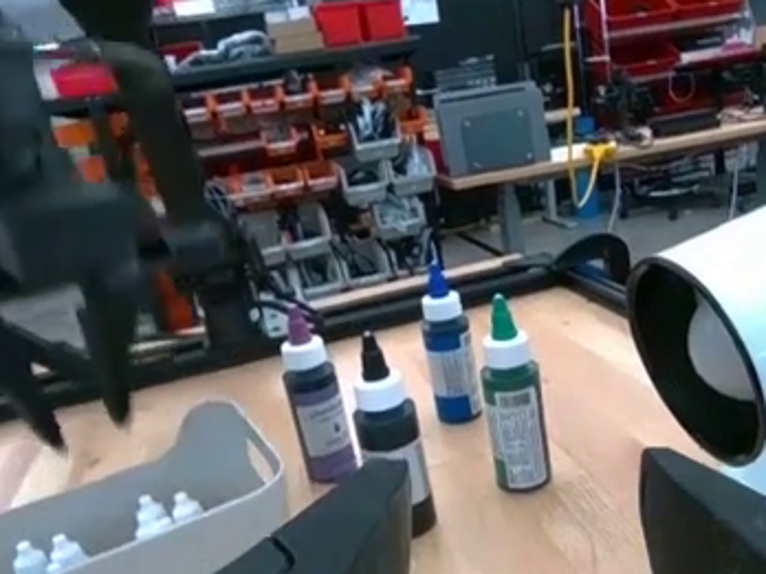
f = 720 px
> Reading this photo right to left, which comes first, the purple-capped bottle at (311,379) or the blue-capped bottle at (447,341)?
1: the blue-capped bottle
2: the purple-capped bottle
1
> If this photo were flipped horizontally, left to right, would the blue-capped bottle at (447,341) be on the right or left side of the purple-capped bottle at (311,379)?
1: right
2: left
2
